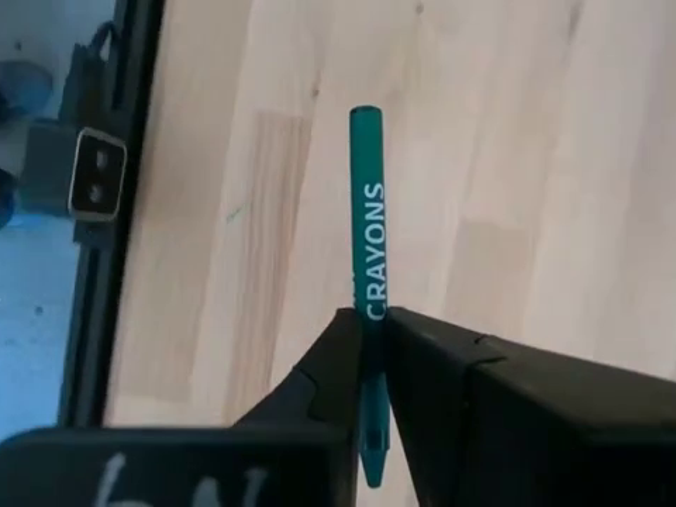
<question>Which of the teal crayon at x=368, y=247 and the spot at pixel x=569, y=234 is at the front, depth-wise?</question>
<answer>the teal crayon at x=368, y=247</answer>
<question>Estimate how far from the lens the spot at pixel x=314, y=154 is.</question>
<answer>26.5cm</answer>
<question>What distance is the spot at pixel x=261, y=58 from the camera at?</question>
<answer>26.0cm</answer>
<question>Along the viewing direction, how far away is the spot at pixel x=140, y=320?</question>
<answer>27.0cm</answer>
